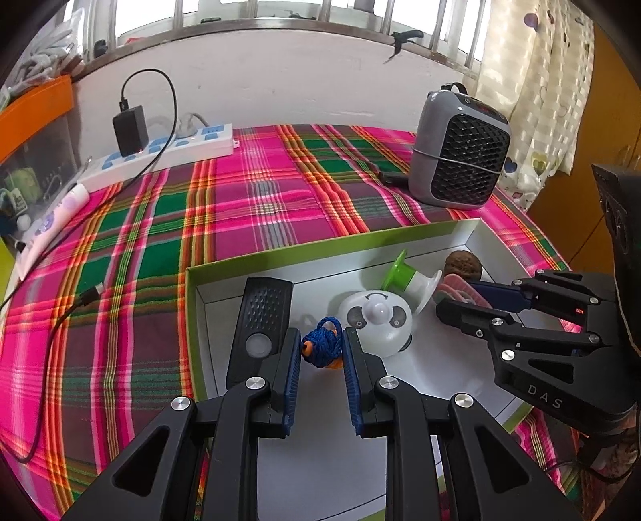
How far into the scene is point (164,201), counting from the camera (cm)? roughly 21.3cm
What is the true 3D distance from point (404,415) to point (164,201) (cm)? roughly 26.8cm
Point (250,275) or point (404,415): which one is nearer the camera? point (404,415)
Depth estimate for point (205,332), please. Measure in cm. roughly 13.1cm
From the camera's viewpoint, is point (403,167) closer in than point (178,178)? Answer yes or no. no
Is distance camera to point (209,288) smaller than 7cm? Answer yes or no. no
